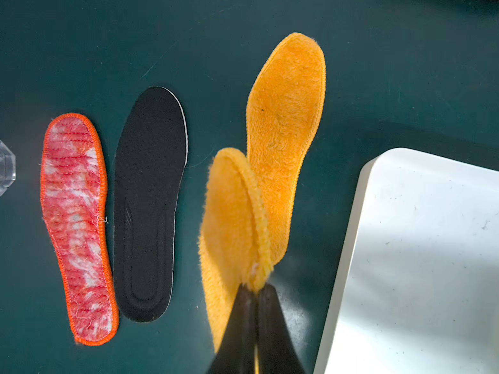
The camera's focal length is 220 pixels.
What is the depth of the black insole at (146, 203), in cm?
24.8
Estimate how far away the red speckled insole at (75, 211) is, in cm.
23.1
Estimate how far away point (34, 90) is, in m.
0.250
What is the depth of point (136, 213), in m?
0.238
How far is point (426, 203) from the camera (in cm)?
22.6
